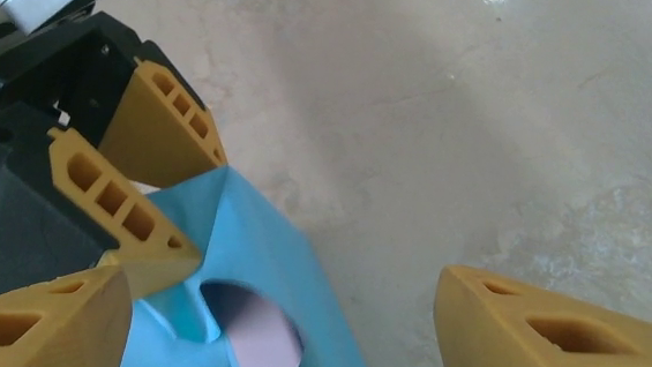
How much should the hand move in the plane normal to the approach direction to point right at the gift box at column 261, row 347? It's 0.7 centimetres to the left and 5.5 centimetres down.
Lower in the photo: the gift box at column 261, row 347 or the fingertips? The gift box at column 261, row 347 is lower in the photo.
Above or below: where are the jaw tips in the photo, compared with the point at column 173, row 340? The jaw tips appear above the point at column 173, row 340 in the photo.
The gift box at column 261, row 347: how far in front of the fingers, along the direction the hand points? 2.7 centimetres in the pointing direction.
